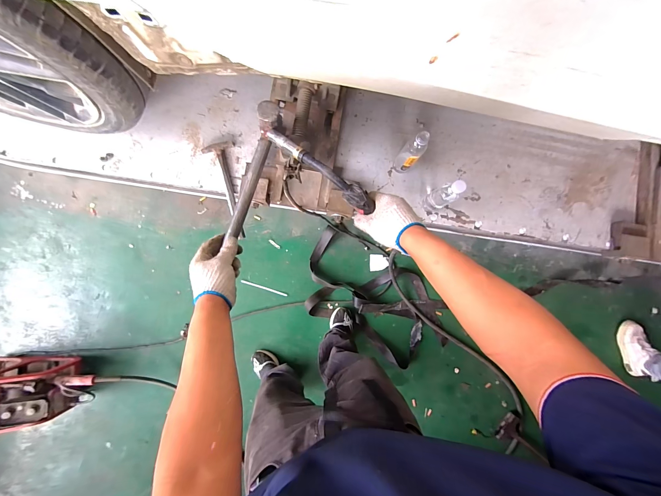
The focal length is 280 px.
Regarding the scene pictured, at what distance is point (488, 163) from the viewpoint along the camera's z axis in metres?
0.913

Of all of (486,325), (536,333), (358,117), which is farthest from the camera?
(358,117)

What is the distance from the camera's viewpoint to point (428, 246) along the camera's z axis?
424 millimetres

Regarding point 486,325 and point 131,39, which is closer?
point 486,325

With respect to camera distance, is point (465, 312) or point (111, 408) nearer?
point (465, 312)

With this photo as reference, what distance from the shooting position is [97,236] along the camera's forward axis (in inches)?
54.17

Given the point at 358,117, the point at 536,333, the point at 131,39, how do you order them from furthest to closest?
the point at 358,117, the point at 131,39, the point at 536,333

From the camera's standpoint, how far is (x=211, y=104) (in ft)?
2.907

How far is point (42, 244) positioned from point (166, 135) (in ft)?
3.415

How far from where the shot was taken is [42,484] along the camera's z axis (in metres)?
1.281

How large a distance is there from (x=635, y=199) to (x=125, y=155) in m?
1.633

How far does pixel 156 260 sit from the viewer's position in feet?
4.449

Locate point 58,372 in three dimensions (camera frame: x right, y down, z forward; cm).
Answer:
(-116.6, 53.2, 120.7)

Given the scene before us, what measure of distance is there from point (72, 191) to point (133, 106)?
1087 mm

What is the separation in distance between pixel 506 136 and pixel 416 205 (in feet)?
1.259

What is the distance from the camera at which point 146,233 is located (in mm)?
1354

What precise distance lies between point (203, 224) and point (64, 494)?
1.392m

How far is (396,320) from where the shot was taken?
136.7cm

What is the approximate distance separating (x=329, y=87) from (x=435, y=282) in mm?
485

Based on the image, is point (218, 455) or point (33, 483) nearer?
point (218, 455)

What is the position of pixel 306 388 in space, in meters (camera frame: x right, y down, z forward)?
(-0.109, 0.647, 1.294)

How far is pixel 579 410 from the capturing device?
0.250 meters

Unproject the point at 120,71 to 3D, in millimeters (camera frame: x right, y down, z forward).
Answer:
(-399, -335, 535)
